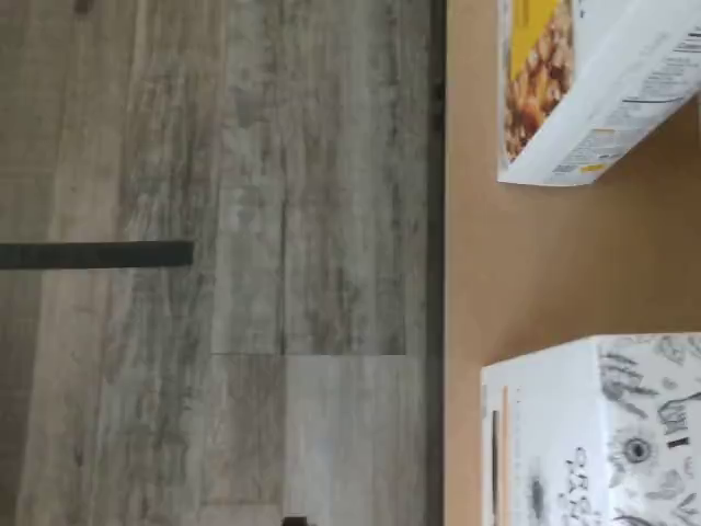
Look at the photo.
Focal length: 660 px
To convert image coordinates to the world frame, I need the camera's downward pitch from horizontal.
78°
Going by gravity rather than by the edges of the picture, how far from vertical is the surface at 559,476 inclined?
2°
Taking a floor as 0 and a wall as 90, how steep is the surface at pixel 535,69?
87°
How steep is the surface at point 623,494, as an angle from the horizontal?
17°
